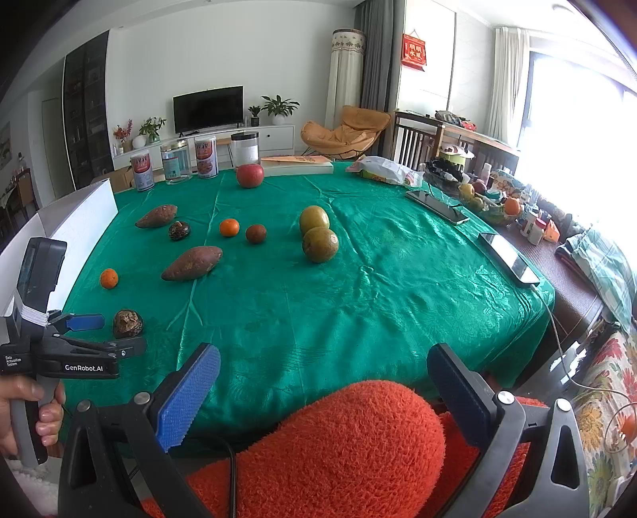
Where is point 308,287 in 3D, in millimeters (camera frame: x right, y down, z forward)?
(-17, 17, 302)

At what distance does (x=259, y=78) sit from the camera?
85.02 inches

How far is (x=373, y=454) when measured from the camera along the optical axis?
11.5cm

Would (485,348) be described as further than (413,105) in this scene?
No

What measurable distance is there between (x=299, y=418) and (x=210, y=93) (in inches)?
126.44

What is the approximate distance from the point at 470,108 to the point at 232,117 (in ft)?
9.88

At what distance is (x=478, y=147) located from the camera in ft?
8.21

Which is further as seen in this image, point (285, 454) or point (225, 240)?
point (225, 240)

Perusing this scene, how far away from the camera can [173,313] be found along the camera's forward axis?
0.829 ft

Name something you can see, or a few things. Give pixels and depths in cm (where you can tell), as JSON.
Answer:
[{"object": "orange fuzzy sleeve", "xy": [350, 445], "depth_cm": 12.0}, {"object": "flat book", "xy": [299, 163], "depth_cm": 63.8}, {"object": "plastic bag", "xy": [387, 169], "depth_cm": 61.6}, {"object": "white board", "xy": [83, 214]}]

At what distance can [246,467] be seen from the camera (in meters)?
0.12

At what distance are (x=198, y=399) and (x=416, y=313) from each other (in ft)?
0.84

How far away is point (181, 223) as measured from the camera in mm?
373

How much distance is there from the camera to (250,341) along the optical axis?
237 mm

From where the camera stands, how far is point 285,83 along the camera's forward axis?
89.84 inches

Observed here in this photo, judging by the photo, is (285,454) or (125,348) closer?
(285,454)

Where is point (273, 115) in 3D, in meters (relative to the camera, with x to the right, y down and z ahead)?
(-0.583, -1.888, 2.445)

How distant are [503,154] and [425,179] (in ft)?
8.33
